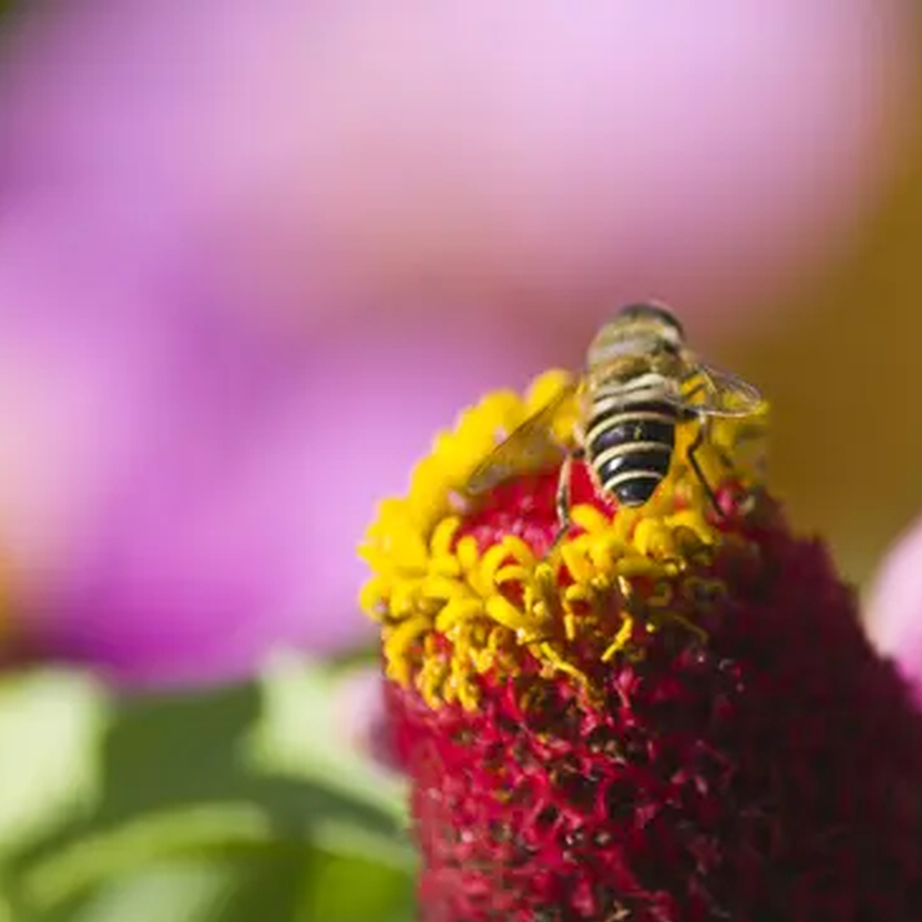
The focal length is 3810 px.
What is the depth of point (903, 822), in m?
0.19
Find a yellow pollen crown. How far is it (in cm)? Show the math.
Pixel: (526, 589)
Edge pixels: (365, 604), (759, 483)
Apparent span = √((759 − 365)² + (604 − 483)²) = 412 px
True span ≈ 2.0 cm
Depth = focal length × true span / apparent span = 3810 × 2.0 / 412 = 18.5 cm
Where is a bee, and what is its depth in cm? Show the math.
Pixel: (627, 413)
Edge pixels: (468, 496), (713, 367)
Apparent span = √((713 − 468)² + (496 − 367)²) = 277 px
True span ≈ 1.3 cm
Depth = focal length × true span / apparent span = 3810 × 1.3 / 277 = 17.9 cm
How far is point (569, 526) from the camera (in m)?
0.18
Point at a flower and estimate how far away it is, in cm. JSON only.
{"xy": [668, 759], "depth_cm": 18.0}
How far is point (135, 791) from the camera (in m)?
0.23
